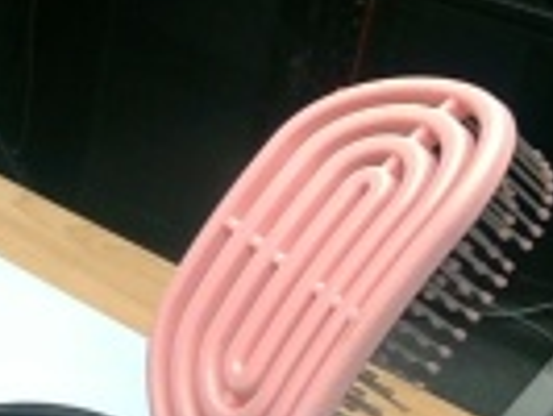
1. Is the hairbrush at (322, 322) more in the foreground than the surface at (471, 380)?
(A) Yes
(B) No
(A)
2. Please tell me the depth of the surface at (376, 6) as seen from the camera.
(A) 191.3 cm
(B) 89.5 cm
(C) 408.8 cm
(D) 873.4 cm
(A)
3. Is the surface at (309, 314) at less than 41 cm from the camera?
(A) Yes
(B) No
(A)
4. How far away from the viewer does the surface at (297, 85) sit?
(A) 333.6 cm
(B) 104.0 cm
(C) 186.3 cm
(C)
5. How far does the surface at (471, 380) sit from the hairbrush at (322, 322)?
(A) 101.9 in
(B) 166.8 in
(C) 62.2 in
(C)
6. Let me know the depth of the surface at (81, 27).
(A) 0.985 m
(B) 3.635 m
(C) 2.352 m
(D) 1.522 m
(D)
